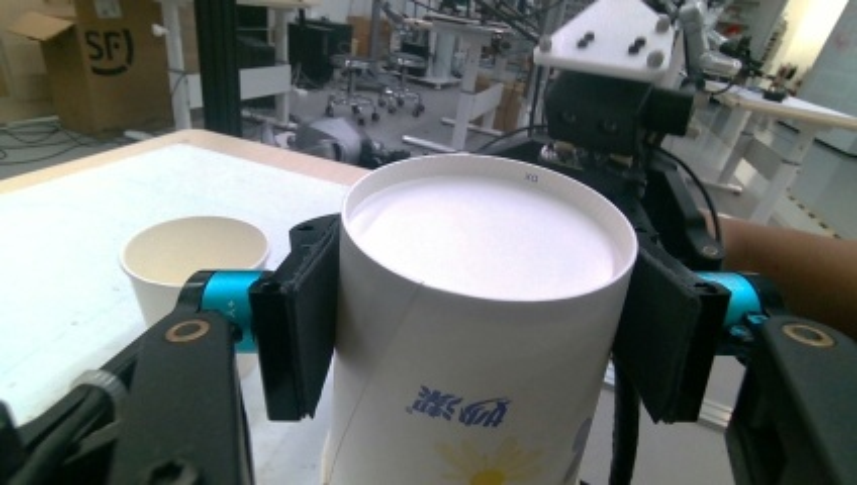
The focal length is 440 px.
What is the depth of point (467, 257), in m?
0.083
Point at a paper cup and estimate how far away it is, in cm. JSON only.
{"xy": [490, 247], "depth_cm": 8.6}
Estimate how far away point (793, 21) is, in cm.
386.4
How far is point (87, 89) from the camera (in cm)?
201.3
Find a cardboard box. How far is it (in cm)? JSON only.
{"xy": [102, 51], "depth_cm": 200.1}
